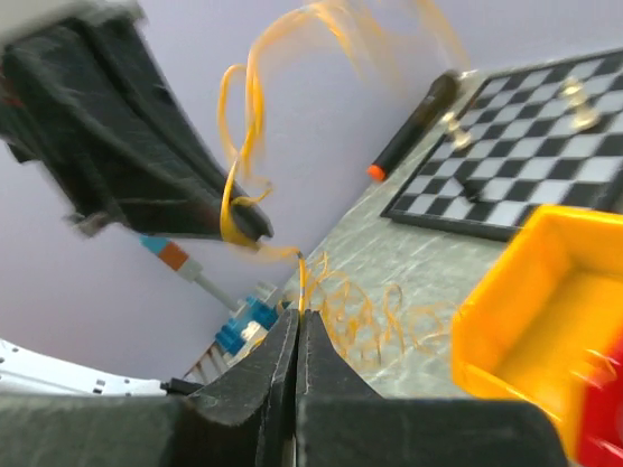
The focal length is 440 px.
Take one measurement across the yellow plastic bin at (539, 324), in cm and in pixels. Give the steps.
True span ≈ 11.7 cm
Edges: (486, 274), (615, 338)
Span in the image = √((615 - 486)² + (338 - 274)²) = 144 px
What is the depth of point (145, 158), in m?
0.199
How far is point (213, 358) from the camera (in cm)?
78.1
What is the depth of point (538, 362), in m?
0.394
